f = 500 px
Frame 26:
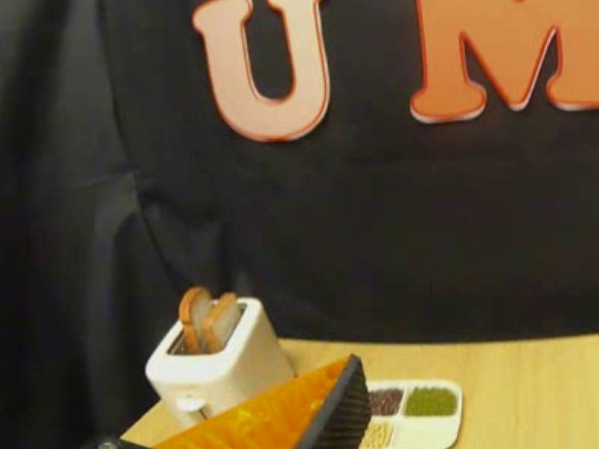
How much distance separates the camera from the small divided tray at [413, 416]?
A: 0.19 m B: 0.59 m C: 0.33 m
B
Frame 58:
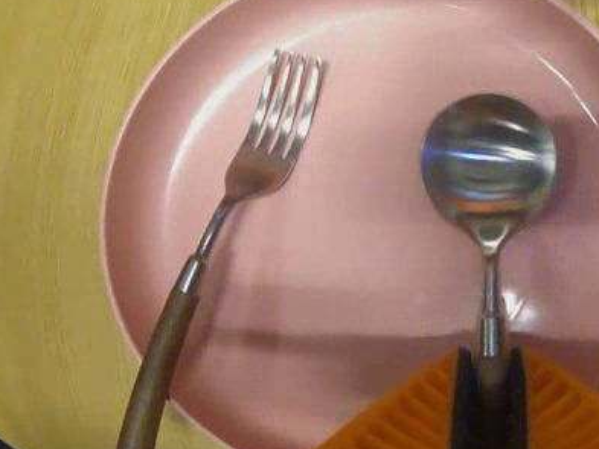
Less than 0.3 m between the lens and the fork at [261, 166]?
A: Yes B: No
A
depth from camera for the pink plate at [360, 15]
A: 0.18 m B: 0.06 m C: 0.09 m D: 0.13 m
A
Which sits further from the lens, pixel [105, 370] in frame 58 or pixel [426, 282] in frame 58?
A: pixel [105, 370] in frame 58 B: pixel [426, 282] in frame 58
A
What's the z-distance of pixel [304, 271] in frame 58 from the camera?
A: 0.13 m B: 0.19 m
B
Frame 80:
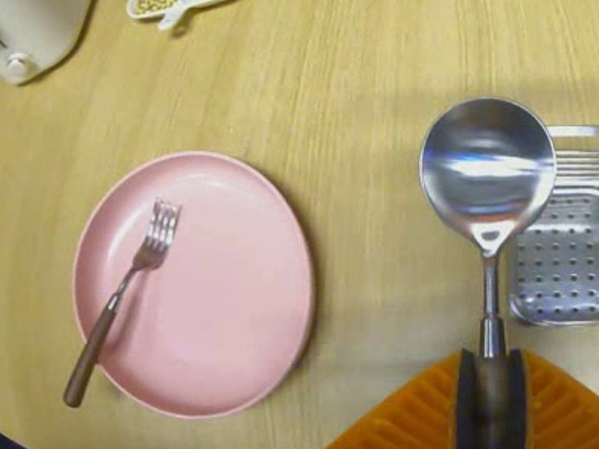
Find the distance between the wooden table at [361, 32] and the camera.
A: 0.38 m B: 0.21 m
A
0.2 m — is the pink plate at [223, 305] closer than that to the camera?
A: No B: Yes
A
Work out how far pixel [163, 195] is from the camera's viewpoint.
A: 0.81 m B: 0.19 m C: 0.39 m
C
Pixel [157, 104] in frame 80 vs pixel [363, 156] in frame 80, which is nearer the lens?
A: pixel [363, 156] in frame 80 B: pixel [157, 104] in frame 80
A
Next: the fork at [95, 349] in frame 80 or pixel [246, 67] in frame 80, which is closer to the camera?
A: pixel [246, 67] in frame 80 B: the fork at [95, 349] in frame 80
B
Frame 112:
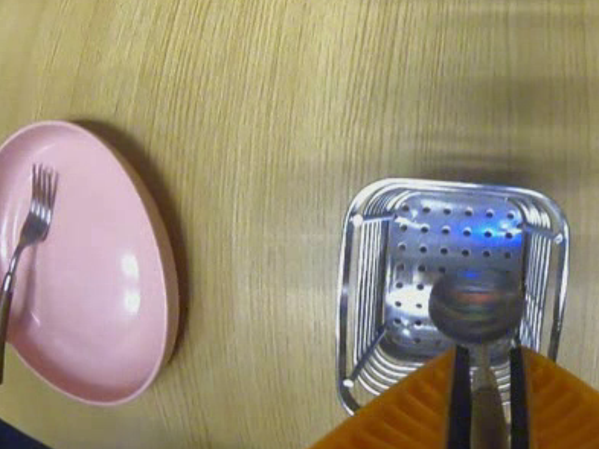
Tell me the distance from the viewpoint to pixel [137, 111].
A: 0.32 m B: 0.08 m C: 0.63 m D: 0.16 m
A
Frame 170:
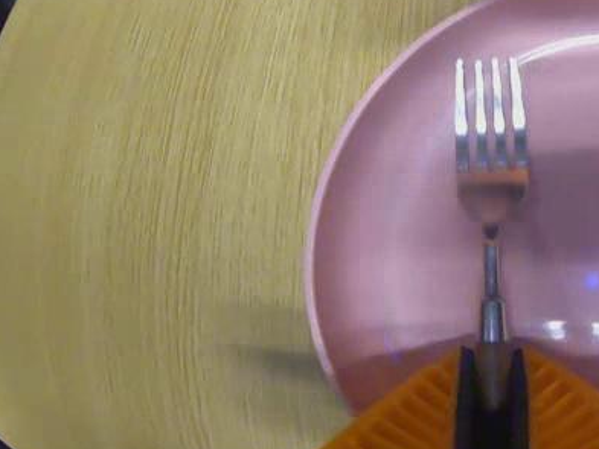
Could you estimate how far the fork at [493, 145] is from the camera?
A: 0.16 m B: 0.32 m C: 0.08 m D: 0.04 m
A
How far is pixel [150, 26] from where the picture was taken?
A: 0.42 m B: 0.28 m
B
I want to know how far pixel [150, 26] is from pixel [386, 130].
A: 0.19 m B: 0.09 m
A
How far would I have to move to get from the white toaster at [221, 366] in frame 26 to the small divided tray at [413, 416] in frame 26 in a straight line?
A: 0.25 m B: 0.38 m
A
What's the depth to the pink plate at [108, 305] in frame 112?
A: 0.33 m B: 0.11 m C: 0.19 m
A
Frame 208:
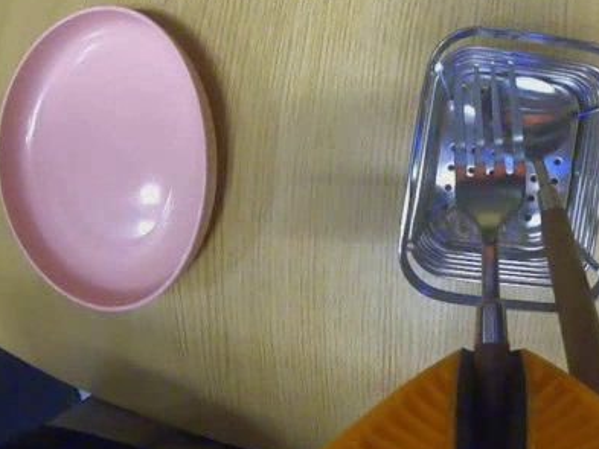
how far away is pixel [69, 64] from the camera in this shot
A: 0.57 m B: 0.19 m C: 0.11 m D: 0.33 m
D
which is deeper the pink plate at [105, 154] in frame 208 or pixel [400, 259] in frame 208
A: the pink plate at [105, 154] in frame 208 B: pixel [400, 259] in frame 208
A
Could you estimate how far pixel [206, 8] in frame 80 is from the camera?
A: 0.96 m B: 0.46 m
B
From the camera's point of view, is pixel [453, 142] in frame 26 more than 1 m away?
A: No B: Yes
A
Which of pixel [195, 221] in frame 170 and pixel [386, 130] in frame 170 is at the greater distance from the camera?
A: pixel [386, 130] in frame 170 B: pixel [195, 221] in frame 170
B
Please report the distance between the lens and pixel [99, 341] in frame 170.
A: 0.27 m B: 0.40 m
A
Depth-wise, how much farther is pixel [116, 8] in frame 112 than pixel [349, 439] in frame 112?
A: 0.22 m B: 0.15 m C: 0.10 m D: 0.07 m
A
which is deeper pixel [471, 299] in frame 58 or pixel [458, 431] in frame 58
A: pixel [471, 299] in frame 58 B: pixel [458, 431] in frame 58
A
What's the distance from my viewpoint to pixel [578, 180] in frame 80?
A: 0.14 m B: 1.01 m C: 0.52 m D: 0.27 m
D
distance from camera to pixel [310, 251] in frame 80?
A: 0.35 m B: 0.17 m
A
